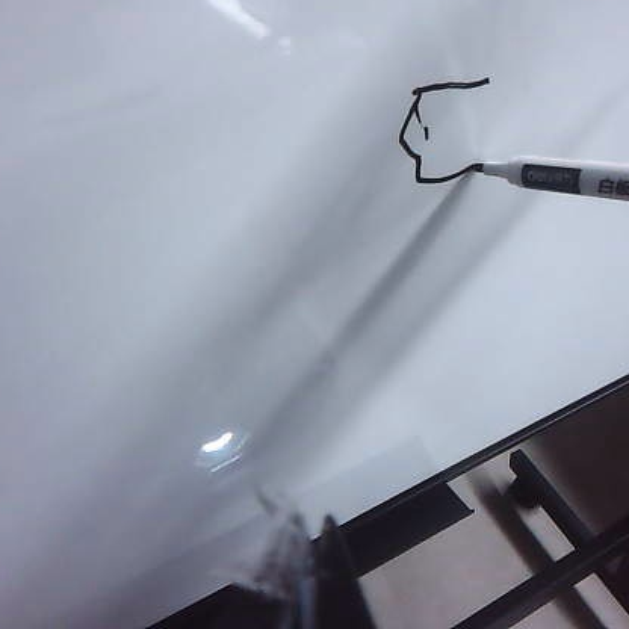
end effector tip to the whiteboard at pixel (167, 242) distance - 20 centimetres
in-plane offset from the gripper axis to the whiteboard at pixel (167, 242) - left 8 centimetres, down 4 centimetres
